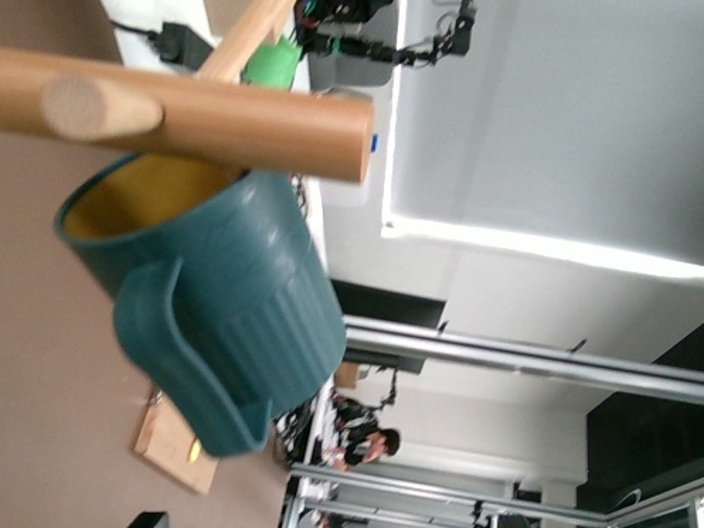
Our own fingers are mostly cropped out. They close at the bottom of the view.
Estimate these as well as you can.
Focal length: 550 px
Prompt: What is the depth gap between the gripper fingertips and the cup at column 233, row 316, along the approach direction only in m? No need to be exact. Number only.
Response: 0.02

Prompt: Up or down, in the image from the gripper's camera, to point the fingers at the cup at column 233, row 316?
Response: up

Prompt: sideways move needed to align with the cup at column 233, row 316 in m? No need to be exact.
Response: left by 0.03

